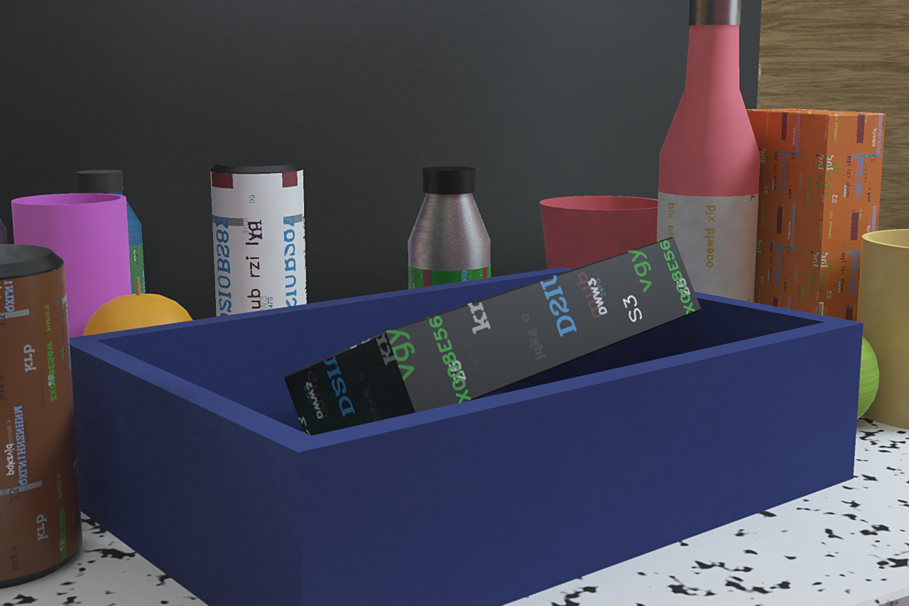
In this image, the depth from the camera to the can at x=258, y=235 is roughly 851 mm.
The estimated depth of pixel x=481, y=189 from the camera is 1109 mm.
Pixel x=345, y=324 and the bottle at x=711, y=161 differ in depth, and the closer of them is pixel x=345, y=324.
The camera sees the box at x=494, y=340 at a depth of 497 mm.
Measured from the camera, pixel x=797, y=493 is 541 mm away.
